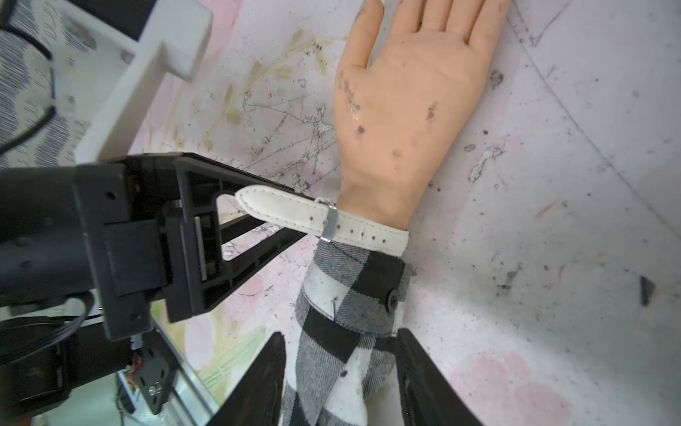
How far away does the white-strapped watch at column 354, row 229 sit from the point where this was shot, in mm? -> 119
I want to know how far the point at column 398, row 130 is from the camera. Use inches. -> 5.2
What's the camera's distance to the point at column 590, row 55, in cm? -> 12.4
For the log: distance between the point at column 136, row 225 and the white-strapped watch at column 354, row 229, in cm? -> 9.0
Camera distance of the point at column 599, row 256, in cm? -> 11.9
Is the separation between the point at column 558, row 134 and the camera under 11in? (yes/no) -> yes
